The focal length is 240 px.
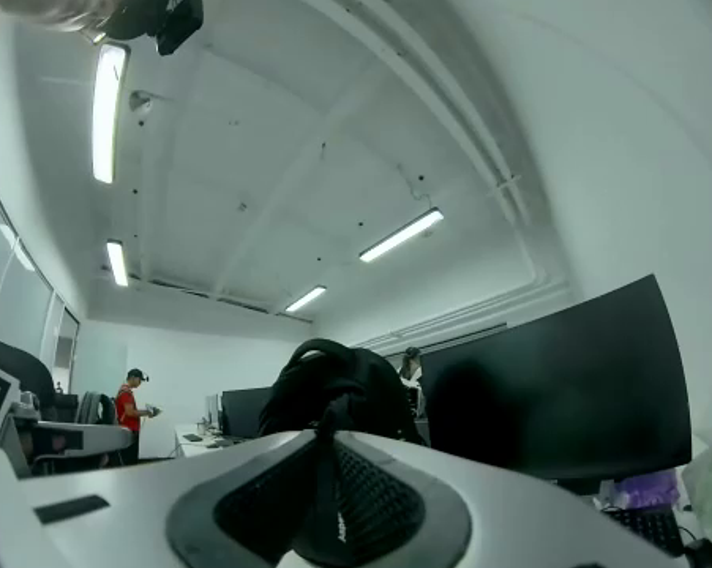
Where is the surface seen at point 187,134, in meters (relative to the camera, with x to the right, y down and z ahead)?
(-1.564, -1.514, 1.840)

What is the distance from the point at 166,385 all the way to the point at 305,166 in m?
4.158

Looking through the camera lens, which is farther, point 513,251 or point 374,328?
point 374,328

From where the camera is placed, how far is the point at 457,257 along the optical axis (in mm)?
3367

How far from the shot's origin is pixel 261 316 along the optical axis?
4978 mm

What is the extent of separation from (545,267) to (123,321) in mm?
6530

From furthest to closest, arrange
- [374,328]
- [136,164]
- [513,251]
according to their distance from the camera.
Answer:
[374,328] → [513,251] → [136,164]

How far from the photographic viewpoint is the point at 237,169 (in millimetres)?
2299

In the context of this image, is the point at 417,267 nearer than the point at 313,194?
No

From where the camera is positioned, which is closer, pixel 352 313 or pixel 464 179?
pixel 464 179

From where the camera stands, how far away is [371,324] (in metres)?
4.277

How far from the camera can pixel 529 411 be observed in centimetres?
44.2

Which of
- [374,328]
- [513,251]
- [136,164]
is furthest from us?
[374,328]

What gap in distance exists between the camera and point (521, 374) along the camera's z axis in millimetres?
472

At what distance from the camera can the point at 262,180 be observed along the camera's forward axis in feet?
8.173

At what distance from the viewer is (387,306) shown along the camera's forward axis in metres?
4.093

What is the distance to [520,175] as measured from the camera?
2.032 metres

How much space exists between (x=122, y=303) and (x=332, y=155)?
14.467 feet

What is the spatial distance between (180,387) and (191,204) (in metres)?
3.148

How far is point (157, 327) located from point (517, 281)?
5812 mm

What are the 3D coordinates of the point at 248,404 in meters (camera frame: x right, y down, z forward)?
(-0.720, 0.803, 1.369)

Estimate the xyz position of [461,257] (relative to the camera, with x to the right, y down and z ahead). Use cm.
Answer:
(149.9, -39.3, 332.0)

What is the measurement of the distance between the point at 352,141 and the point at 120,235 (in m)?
3.657
